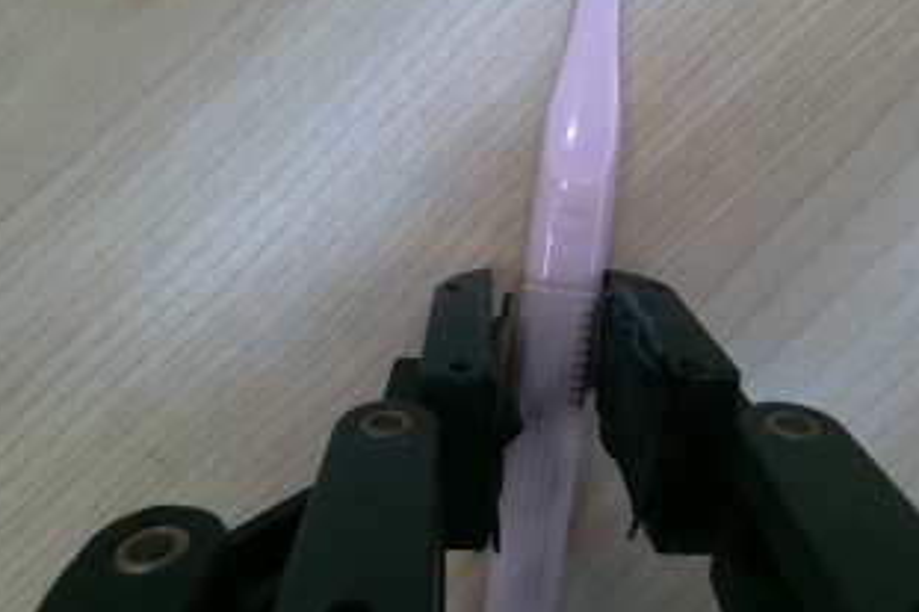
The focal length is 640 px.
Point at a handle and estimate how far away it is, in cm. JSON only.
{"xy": [574, 140], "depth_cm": 10.0}
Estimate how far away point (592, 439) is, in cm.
9.9
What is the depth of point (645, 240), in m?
0.107
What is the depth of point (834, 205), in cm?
10.5
